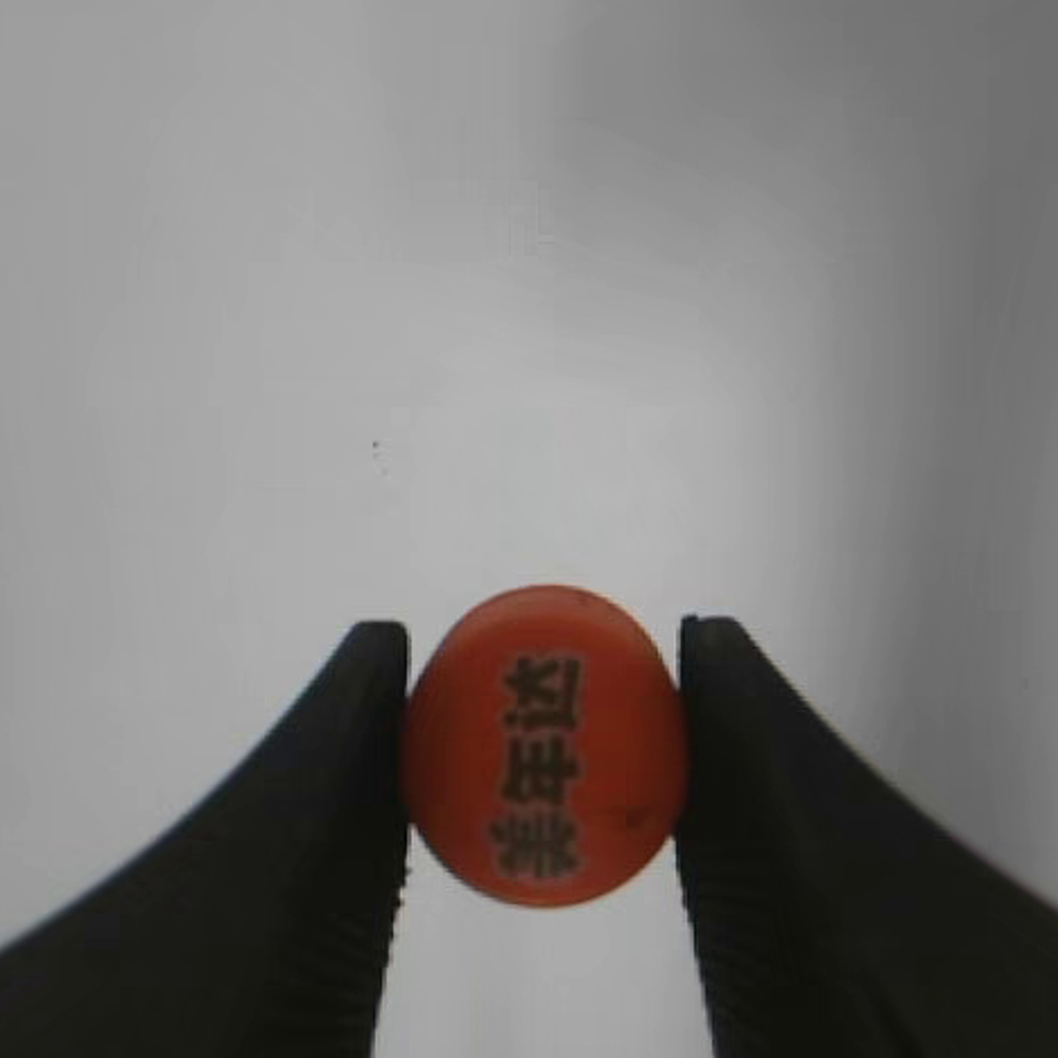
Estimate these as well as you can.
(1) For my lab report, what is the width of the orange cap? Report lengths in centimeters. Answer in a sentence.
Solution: For the orange cap, the width is 2.6cm.
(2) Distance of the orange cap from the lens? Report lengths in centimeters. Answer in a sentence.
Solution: The orange cap lies at roughly 10.0cm from the camera.
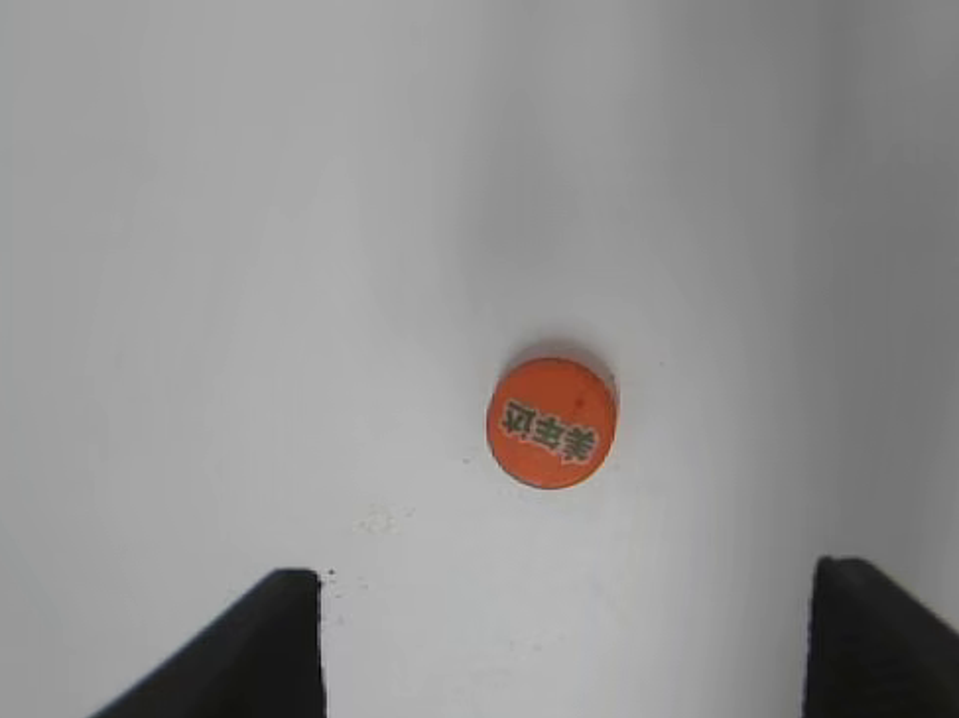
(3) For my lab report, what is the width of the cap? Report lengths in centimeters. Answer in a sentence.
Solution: For the cap, the width is 2.9cm.
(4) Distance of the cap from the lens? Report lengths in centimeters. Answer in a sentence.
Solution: The cap lies at roughly 20.8cm from the camera.
